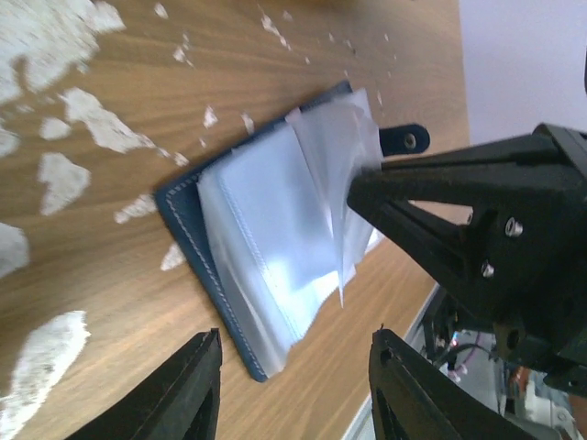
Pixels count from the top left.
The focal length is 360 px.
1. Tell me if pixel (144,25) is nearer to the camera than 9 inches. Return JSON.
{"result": true}
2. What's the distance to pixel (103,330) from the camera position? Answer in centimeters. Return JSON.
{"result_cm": 11.6}
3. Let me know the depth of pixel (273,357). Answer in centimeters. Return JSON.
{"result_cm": 16.4}
